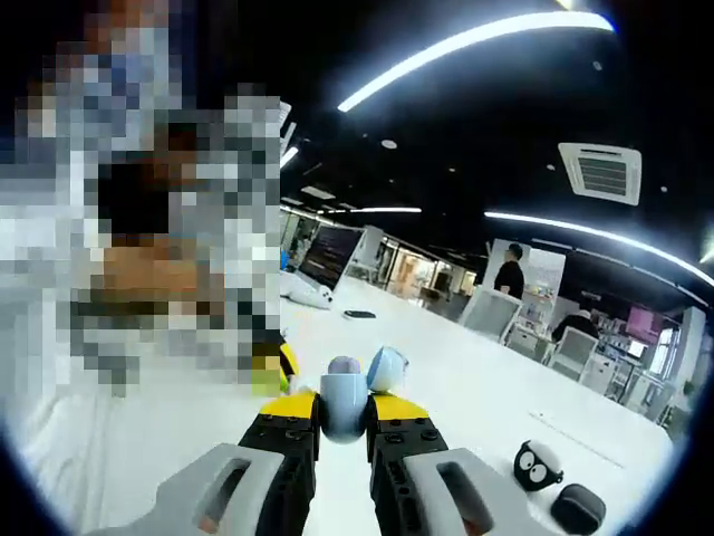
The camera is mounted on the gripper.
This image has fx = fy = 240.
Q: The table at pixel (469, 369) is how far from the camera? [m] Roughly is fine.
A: Roughly 0.49 meters.
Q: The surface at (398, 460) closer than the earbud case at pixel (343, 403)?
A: Yes
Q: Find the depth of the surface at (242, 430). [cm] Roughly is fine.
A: Around 16 centimeters.
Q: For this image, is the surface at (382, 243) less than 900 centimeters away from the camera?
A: Yes
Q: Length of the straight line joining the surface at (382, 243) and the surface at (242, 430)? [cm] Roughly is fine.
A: Around 532 centimeters, point to point.
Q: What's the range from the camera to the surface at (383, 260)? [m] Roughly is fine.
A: Close to 5.33 meters.
